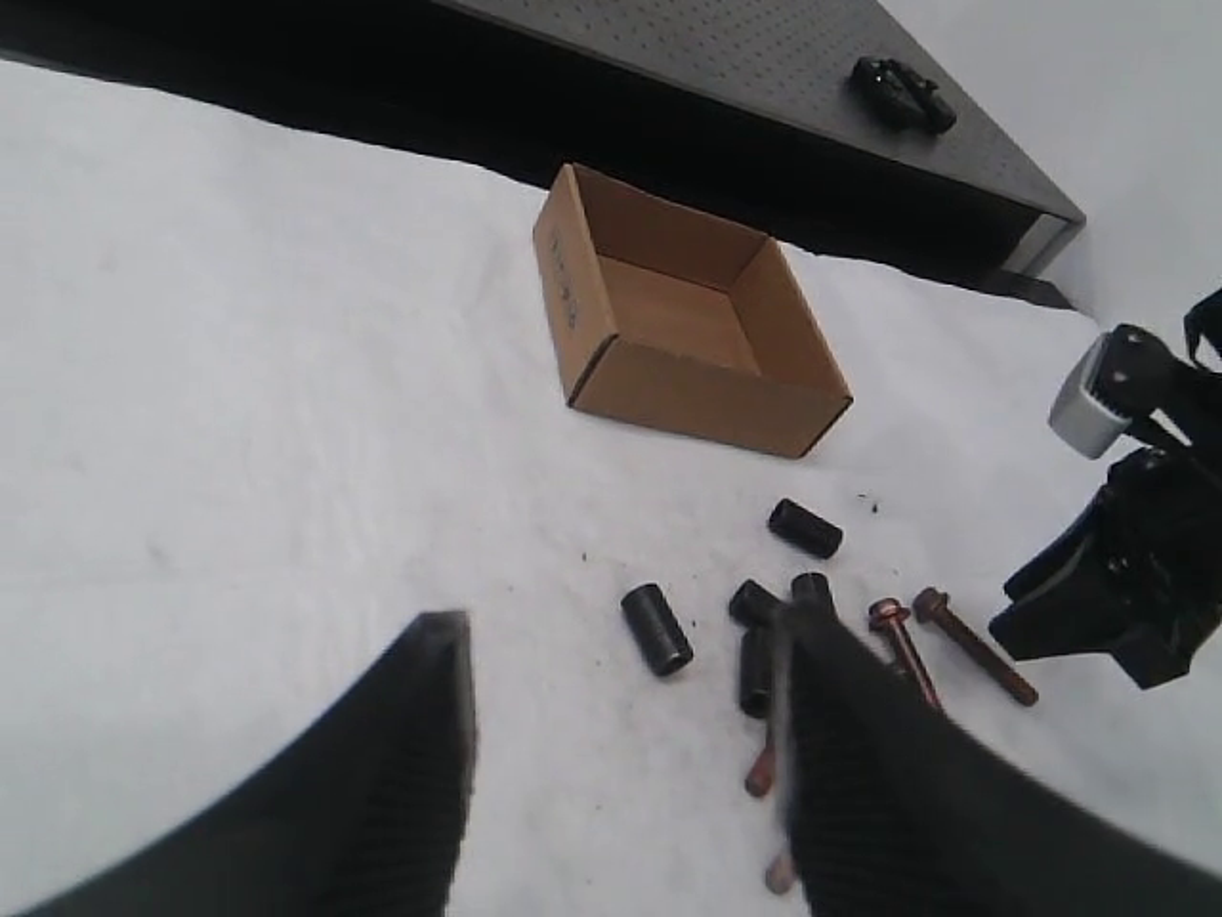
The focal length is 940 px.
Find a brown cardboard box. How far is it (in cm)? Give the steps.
Pixel: (684, 333)
Endpoints: (540, 273), (846, 386)
Span in the image = √((846 - 540)² + (386 - 273)²) = 326 px
True span ≈ 17.8 cm
Depth = focal length × true span / span in the image = 940 × 17.8 / 326 = 51.3 cm
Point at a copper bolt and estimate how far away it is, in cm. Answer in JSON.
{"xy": [930, 606], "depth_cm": 47.4}
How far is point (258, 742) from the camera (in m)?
0.286
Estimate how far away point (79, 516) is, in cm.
31.2
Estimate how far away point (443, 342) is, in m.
0.467
